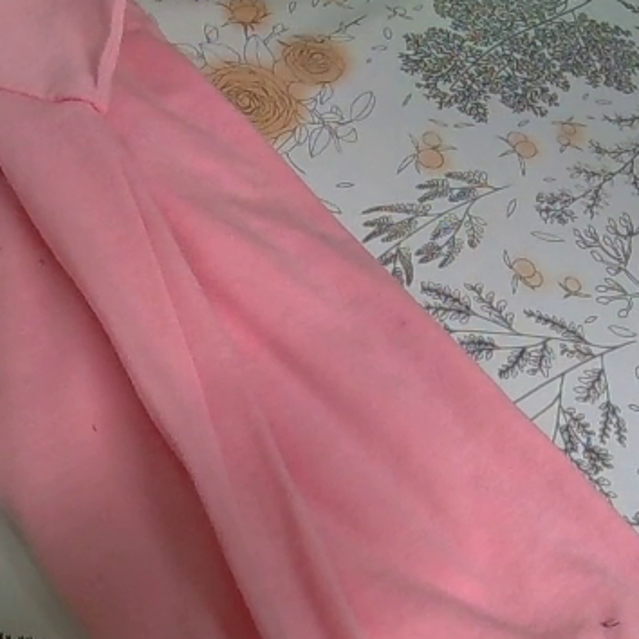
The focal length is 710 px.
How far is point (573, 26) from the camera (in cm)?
35.9
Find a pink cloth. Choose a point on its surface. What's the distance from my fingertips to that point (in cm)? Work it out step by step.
Where the fingertips would meet: at (326, 606), depth ≈ 9.4 cm
Pink cloth: at (271, 403), depth ≈ 20.9 cm
Forward = object depth − fingertip depth = 20.9 − 9.4 = 11.5 cm
Right of the fingertips ≈ -1.4 cm
Down from the fingertips ≈ -1.8 cm
Total distance = √(forward² + right² + down²) = √(11.5² + (-1.4)² + (-1.8)²) = 11.7 cm
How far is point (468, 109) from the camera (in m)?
0.31
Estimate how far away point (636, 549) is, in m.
0.21
